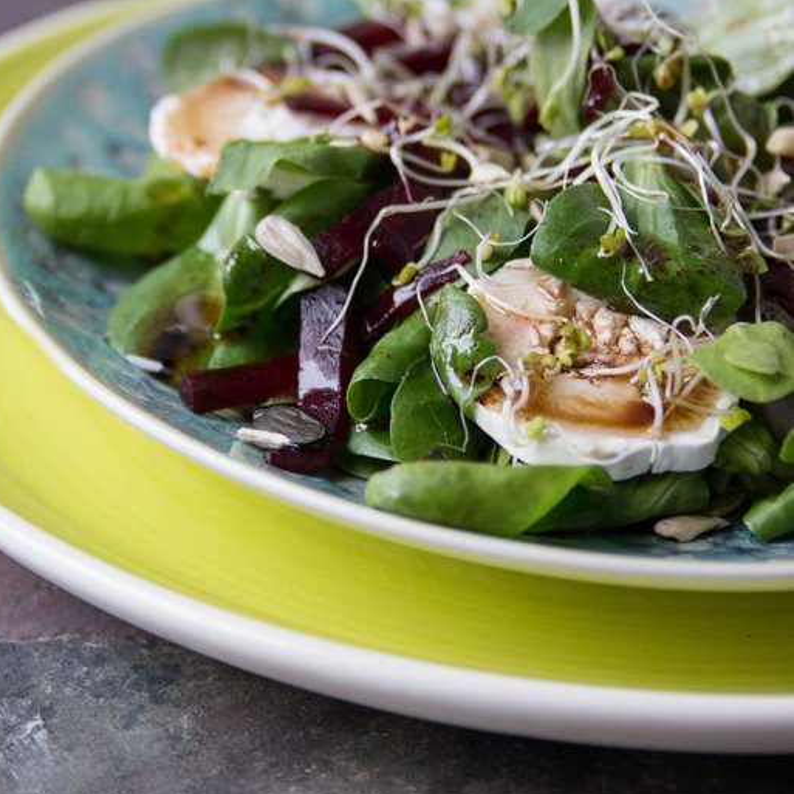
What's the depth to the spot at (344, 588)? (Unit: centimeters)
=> 42.1 cm
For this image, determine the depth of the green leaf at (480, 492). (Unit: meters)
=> 0.407 m
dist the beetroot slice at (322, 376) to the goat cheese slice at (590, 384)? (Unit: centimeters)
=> 4.7 cm
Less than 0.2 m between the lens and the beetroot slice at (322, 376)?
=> no
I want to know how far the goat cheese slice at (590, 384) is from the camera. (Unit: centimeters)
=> 43.3 cm
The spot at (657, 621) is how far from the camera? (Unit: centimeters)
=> 41.4 cm
